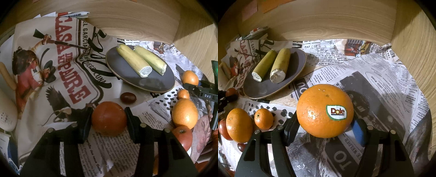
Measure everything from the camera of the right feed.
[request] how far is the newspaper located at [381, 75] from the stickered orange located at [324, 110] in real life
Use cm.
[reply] 17.5
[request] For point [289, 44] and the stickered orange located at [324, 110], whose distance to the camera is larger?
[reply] point [289, 44]
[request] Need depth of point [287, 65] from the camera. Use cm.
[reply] 16.4
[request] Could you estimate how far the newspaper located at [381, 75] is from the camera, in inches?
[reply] 6.7
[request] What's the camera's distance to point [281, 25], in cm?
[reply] 22.9
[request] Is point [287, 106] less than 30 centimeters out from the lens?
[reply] yep
